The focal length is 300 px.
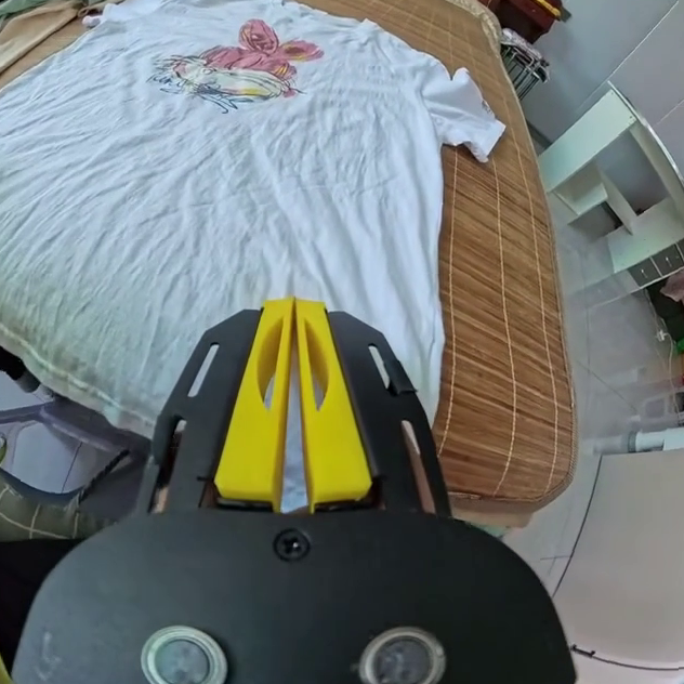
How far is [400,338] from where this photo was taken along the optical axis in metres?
0.216

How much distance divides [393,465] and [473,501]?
20.8 centimetres

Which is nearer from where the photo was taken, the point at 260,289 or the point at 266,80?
the point at 260,289

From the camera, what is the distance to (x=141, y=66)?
22.5 centimetres

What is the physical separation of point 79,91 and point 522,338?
1.897 ft

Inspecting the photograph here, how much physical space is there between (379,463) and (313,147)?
30.6 centimetres

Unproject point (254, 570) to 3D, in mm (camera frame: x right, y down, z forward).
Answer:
(-14, 40, 42)

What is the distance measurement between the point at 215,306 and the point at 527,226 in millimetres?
410

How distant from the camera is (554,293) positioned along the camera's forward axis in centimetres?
34.1

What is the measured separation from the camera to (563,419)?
26.8 cm

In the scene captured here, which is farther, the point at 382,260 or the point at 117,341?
the point at 382,260

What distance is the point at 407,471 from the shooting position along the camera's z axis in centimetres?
6.7

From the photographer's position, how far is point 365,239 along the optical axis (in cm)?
24.7

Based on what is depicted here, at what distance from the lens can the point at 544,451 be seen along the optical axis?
0.249 meters

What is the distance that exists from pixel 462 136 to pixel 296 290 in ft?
1.214

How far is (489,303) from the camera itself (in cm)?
28.2

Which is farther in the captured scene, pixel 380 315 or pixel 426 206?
pixel 426 206

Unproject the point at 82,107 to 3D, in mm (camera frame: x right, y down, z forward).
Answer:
(-277, -255, 185)

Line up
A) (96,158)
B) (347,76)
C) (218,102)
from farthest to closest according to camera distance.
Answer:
(347,76) → (218,102) → (96,158)

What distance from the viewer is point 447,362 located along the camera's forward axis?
23.4cm

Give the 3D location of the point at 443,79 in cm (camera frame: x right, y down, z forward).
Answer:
(20.6, -47.2, 41.4)

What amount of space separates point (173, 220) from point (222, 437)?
0.627 ft

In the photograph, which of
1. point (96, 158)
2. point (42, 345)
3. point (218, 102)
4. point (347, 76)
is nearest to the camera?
point (42, 345)
